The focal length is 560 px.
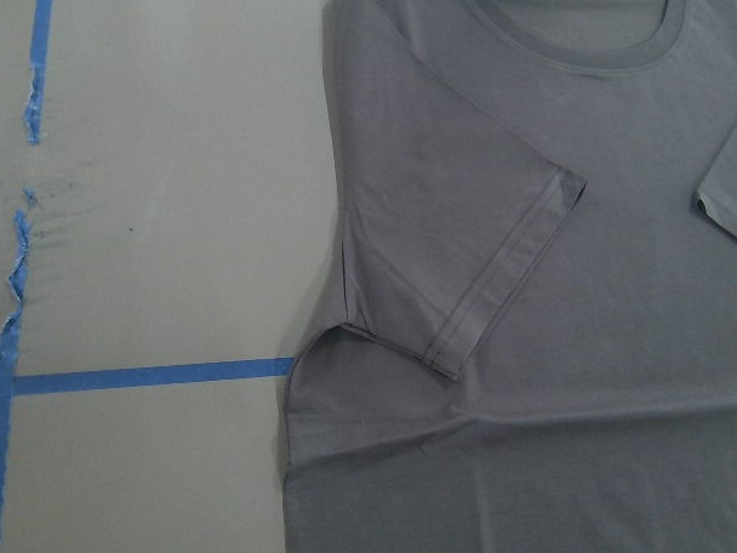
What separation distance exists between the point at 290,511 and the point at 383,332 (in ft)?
0.359

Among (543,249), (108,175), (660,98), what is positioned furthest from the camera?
(660,98)

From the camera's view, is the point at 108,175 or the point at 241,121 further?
the point at 241,121

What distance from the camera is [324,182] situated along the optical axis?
14.30 inches

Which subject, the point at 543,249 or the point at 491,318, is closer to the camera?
the point at 491,318

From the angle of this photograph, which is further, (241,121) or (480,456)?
(241,121)

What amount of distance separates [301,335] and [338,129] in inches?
5.61

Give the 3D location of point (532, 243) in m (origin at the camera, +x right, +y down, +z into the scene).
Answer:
(0.108, -0.022, 0.369)

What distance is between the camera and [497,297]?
0.352 m

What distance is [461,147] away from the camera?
0.385 metres

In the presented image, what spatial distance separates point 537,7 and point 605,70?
73 mm

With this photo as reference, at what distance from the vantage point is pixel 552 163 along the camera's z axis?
39.1 cm

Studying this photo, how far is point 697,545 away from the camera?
0.320 metres

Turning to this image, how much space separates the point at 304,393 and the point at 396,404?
2.07 inches

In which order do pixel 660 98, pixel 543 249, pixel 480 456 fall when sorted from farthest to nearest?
pixel 660 98 > pixel 543 249 > pixel 480 456

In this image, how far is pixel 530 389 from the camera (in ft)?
1.100

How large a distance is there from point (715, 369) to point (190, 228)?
0.341m

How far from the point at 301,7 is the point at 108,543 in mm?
358

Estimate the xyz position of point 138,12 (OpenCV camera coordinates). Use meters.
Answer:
(-0.156, -0.179, 0.383)

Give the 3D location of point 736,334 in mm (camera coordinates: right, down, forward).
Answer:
(243, 38, 368)

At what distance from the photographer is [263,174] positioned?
1.178 feet

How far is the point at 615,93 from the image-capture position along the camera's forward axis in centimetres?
42.1

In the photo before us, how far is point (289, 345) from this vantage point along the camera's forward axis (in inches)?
12.85
